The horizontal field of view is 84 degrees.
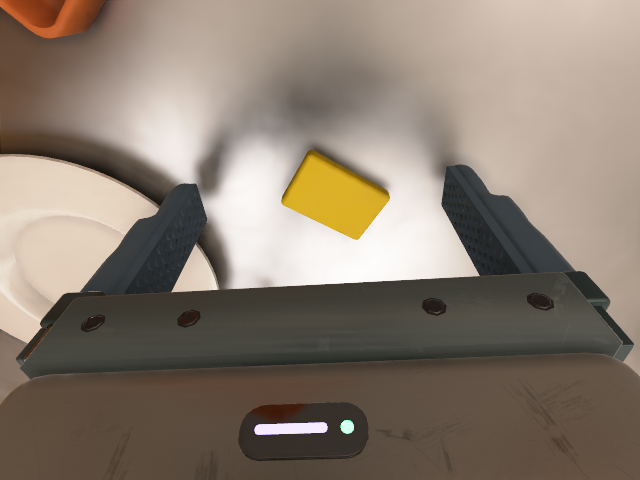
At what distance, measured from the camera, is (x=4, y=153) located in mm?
164

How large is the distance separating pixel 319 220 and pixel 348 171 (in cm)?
2.8

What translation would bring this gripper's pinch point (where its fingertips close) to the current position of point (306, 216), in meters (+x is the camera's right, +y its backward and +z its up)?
(-0.007, -0.012, -0.010)

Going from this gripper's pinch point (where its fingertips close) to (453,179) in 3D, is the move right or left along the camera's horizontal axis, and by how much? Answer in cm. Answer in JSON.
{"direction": "right", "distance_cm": 5.5}

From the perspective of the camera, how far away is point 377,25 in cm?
13.3

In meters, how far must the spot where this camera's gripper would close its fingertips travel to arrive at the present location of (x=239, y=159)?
0.041

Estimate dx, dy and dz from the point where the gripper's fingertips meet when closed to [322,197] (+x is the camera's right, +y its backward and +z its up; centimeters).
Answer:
(0.1, -0.5, -0.1)

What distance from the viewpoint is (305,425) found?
0.171 feet

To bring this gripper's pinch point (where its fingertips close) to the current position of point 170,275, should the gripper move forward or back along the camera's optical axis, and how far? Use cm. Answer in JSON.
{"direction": "back", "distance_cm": 3.3}

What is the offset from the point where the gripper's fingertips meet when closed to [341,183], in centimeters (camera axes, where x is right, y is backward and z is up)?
(1.0, 0.0, 0.5)

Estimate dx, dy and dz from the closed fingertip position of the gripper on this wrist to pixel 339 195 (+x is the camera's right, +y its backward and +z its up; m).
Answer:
(0.009, -0.004, 0.000)

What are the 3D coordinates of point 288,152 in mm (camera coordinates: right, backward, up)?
(-15, -163, 40)

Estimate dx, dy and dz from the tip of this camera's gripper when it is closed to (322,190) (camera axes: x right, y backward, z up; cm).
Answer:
(0.1, -0.3, 0.2)

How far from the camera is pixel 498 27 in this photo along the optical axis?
0.133 meters

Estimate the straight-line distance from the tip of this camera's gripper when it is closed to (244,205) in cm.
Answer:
4.2

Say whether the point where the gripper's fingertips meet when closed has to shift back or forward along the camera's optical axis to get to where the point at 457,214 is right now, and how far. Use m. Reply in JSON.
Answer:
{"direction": "back", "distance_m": 0.020}

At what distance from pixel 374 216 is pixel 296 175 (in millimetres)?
43

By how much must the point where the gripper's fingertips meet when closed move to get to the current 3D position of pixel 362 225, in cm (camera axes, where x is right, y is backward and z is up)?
(2.1, -1.4, -1.4)

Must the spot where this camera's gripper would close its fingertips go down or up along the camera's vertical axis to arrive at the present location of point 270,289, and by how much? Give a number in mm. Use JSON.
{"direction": "down", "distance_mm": 32}
